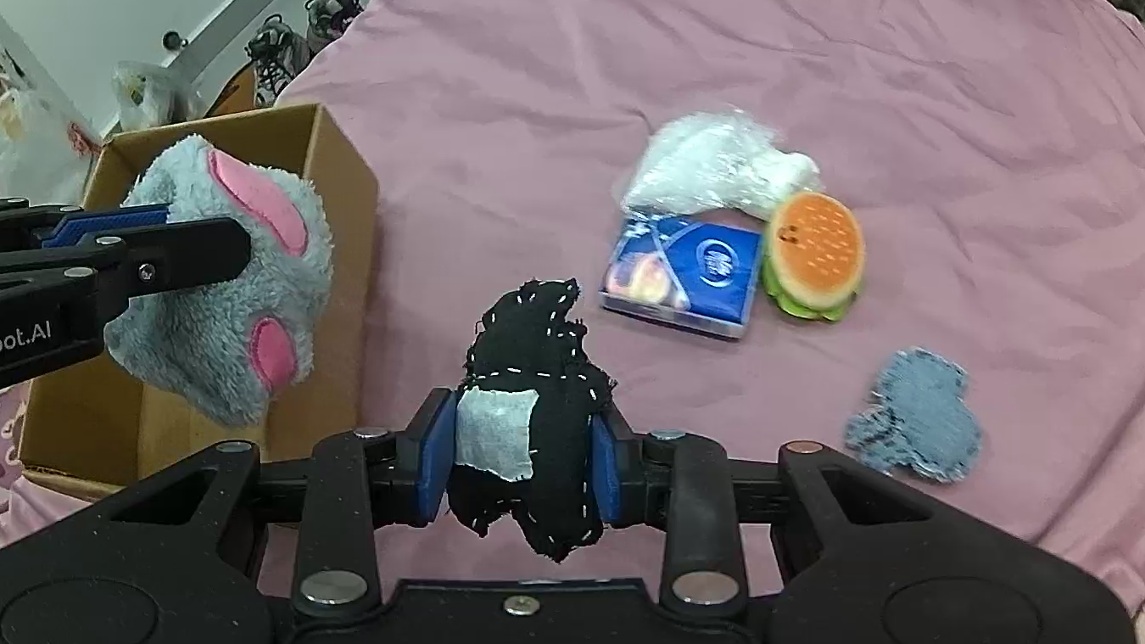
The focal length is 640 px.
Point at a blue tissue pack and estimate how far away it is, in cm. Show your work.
Location: (679, 272)
Edge pixels: (611, 257), (755, 287)
Apparent span = √((755 - 611)² + (287 - 257)²) = 147 px
Actual span ≈ 7.2 cm
Depth = focal length · actual span / apparent span = 640 · 7.2 / 147 = 31.3 cm
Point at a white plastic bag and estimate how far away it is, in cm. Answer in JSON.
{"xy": [29, 158], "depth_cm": 102.8}
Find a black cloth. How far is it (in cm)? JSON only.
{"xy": [528, 345], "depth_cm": 14.1}
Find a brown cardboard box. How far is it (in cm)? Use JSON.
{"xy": [100, 429], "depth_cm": 29.3}
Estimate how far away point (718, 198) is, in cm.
31.6
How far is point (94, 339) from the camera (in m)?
0.11
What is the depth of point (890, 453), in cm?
23.1
